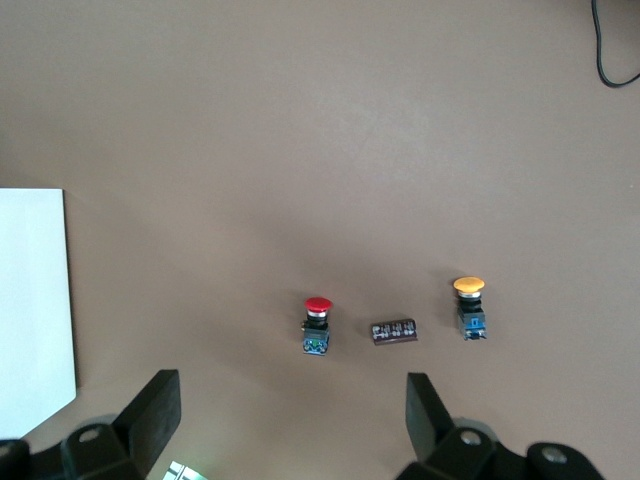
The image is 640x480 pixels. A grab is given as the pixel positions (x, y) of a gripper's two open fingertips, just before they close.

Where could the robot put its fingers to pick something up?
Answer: [[390, 314], [397, 344]]

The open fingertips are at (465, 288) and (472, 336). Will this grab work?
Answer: No

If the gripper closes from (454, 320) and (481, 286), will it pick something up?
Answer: No

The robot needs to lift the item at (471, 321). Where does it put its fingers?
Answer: [[449, 308], [486, 302]]

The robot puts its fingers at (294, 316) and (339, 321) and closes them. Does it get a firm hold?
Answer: Yes

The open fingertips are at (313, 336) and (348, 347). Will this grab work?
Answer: No

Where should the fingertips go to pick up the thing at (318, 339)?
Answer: [[296, 321], [337, 325]]

